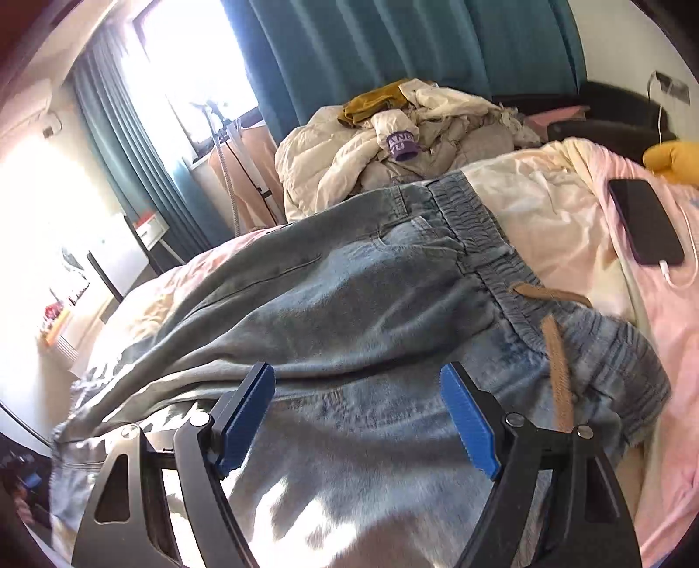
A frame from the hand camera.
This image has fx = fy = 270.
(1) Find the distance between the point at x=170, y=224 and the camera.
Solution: It's roughly 146 cm from the lens.
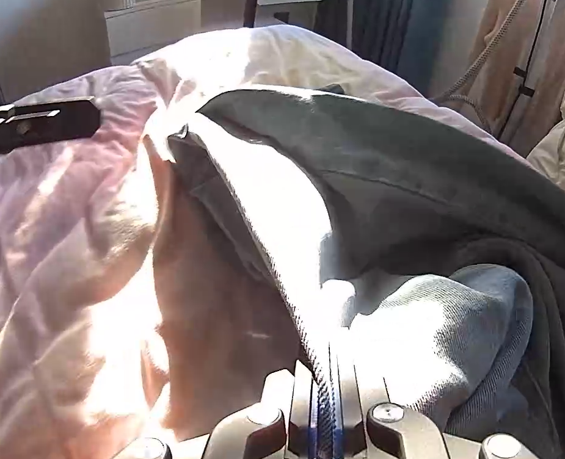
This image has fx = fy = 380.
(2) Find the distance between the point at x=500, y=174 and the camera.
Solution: It's roughly 22 cm from the lens.
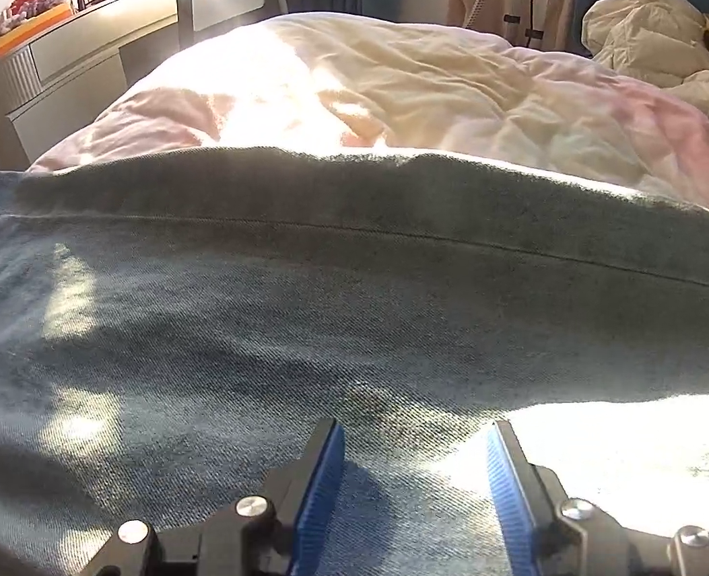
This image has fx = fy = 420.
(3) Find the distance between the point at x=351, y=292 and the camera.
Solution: It's roughly 17 cm from the lens.
